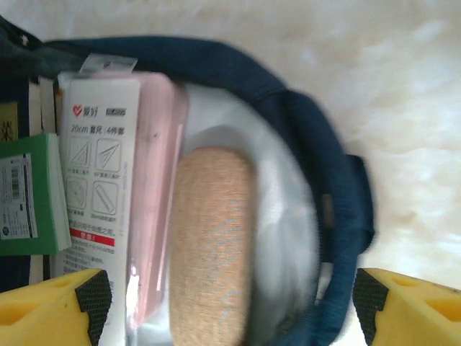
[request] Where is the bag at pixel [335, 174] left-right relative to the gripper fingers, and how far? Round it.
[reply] 0.06 m right
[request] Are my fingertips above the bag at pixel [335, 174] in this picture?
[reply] no
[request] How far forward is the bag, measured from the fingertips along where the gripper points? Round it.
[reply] about 0.08 m
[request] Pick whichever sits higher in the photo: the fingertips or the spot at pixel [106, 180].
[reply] the spot at pixel [106, 180]
